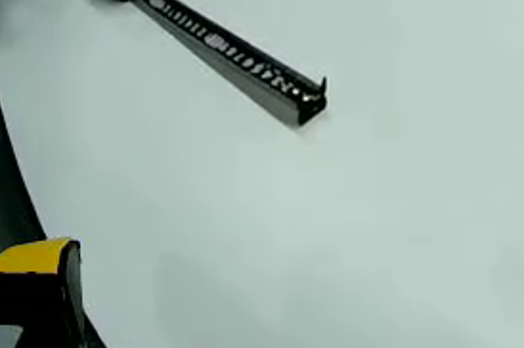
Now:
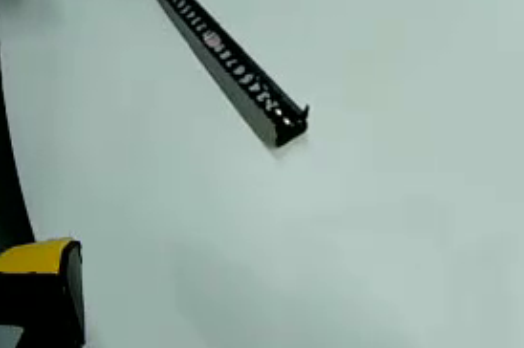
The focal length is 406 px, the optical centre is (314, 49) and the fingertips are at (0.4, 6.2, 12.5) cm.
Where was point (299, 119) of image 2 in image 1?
[317, 94]
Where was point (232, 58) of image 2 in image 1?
[239, 53]
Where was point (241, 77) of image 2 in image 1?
[251, 68]
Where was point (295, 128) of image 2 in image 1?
[315, 103]
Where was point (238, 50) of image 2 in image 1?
[244, 45]
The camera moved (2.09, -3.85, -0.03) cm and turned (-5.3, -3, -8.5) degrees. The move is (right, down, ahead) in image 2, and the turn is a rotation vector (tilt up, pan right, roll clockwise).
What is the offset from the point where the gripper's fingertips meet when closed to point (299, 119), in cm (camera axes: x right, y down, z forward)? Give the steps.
Match in image 1: (317, 94)
Lens distortion: small
Corrected for the turn = (317, 94) rotated by (5.3, 3, 8.5) degrees = (334, 58)
Disparity in y = 58 - 119 = -61 px
Pixels from centre = 58 - 49 = 9 px
Depth = (focal length × move down - pixels from centre × move ahead) / disparity = (406 × (-3.85) - 9 × (-0.03)) / (-61) = (-1563.1 - (-0.27)) / (-61) = -1562.83 / (-61) = 25.6 cm
Right of the camera = (x - centre x) × depth / focal length = (299 - 314) × 25.6 / 406 = -0.9 cm
Down from the camera = (y - centre y) × depth / focal length = (119 - 49) × 25.6 / 406 = 4.4 cm
Offset = (right, down, depth) - fingertips = (-0.9, 4.4, 25.6) - (0.4, 6.2, 12.5) = (-1.3, -1.8, 13.1) cm
If I closed now, would that point be between the fingertips? no
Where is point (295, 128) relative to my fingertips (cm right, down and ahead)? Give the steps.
Match in image 1: (315, 103)
Lens distortion: small
Corrected for the turn = (315, 103) rotated by (5.3, 3, 8.5) degrees = (331, 66)
Disparity in y = 66 - 128 = -62 px
Pixels from centre = 66 - 49 = 17 px
Depth = (focal length × move down - pixels from centre × move ahead) / disparity = (406 × (-3.85) - 17 × (-0.03)) / (-62) = (-1563.1 - (-0.51)) / (-62) = -1562.59 / (-62) = 25.2 cm
Right of the camera = (x - centre x) × depth / focal length = (295 - 314) × 25.2 / 406 = -1.2 cm
Down from the camera = (y - centre y) × depth / focal length = (128 - 49) × 25.2 / 406 = 4.9 cm
Offset = (right, down, depth) - fingertips = (-1.2, 4.9, 25.2) - (0.4, 6.2, 12.5) = (-1.6, -1.3, 12.7) cm
If I closed now, would that point be between the fingertips? no
